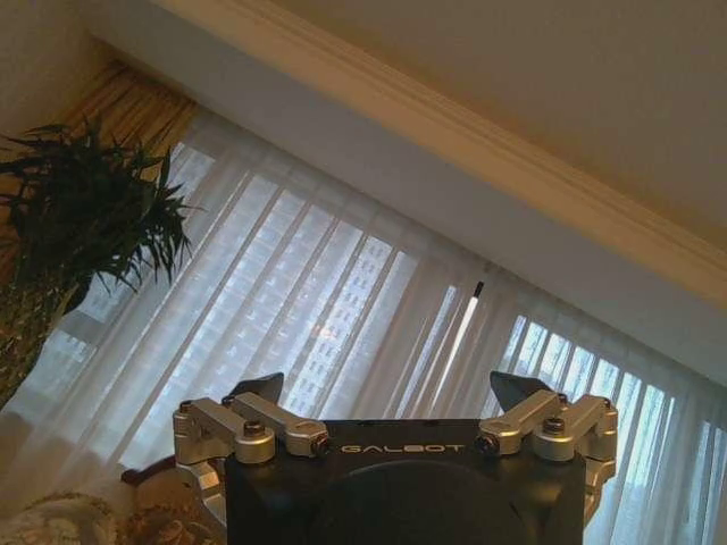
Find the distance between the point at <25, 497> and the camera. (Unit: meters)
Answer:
1.94
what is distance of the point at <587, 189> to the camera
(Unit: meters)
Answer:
1.82
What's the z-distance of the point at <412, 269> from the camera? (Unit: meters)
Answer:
2.59
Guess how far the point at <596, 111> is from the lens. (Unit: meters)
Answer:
1.56
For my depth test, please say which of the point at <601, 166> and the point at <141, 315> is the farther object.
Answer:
point at <141, 315>
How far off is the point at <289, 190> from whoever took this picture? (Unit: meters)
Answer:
2.56
